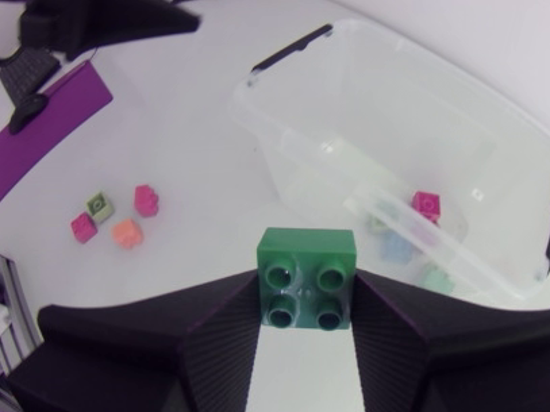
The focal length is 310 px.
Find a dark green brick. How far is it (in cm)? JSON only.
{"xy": [306, 277], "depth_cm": 9.6}
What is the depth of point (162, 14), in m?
0.13
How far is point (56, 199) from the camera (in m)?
0.37
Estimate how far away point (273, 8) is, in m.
0.64
